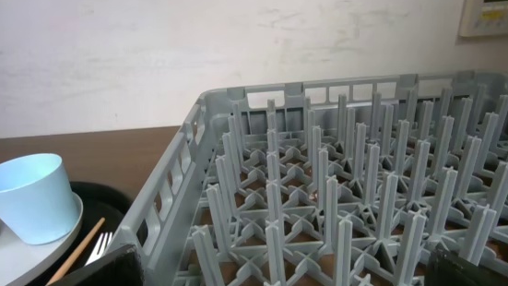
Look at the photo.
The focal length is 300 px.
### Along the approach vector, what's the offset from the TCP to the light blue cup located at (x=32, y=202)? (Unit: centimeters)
The light blue cup located at (x=32, y=202): 18.5 centimeters.

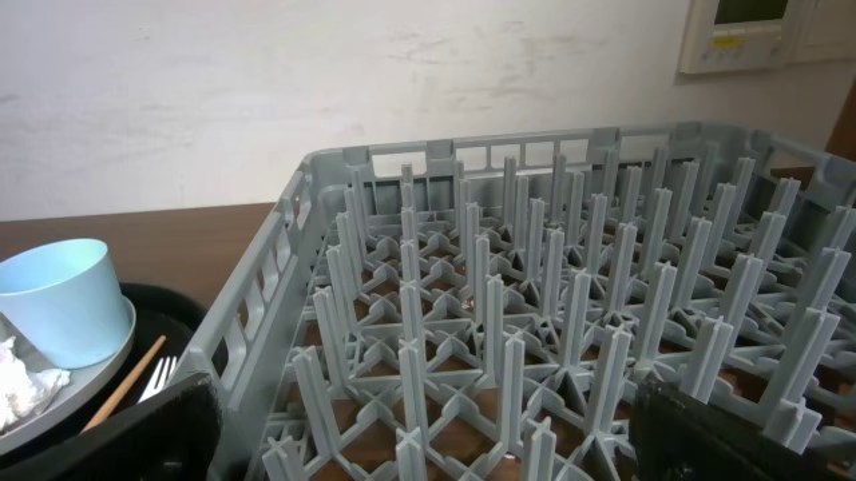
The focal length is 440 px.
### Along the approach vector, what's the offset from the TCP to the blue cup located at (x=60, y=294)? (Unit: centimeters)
The blue cup located at (x=60, y=294): 18.5 centimeters.

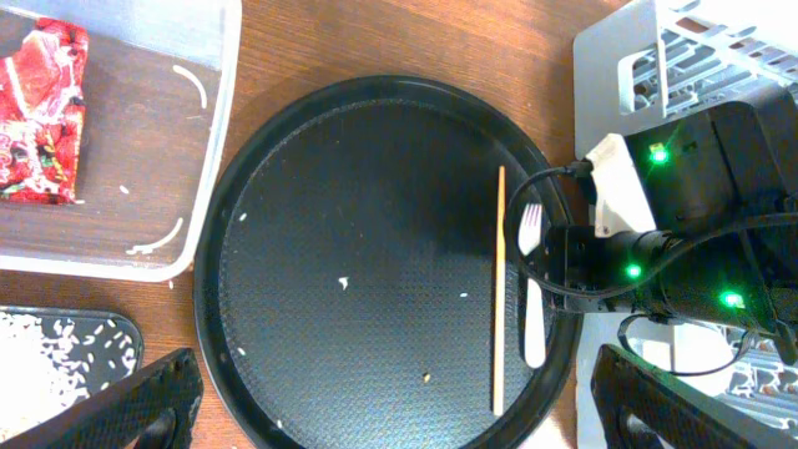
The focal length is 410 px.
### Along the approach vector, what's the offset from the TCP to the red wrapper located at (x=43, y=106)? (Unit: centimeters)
The red wrapper located at (x=43, y=106): 20.7 centimeters.

